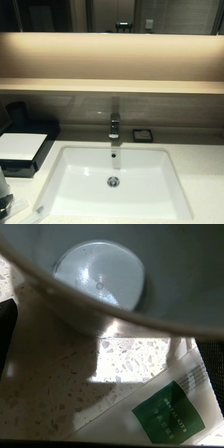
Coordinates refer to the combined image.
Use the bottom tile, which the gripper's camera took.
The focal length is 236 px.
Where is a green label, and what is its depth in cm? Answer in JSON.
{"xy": [168, 417], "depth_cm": 11.7}
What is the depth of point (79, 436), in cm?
12.0
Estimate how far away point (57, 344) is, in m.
0.13
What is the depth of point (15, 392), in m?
0.13
